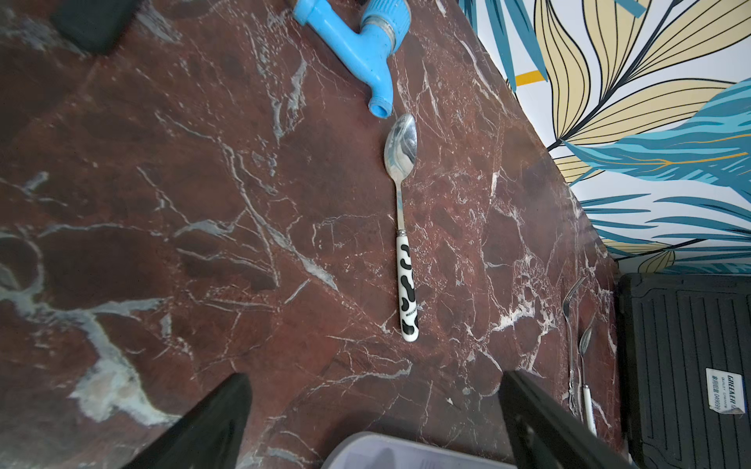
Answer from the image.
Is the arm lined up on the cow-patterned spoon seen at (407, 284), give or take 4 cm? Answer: no
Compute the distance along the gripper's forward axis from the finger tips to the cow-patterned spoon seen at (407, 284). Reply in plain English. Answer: For the fingertips to be even with the cow-patterned spoon seen at (407, 284), the arm must advance 11.6 cm.
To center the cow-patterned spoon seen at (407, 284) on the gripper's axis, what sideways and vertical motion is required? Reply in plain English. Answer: The sideways and vertical offset from the gripper's axis to the cow-patterned spoon seen at (407, 284) is 2.8 cm to the right and 4.7 cm down.
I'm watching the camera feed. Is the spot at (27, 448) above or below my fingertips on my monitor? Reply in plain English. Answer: The spot at (27, 448) appears below the fingertips in the 2D image.
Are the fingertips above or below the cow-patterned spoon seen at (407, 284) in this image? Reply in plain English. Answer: In the image, the fingertips are below the cow-patterned spoon seen at (407, 284).
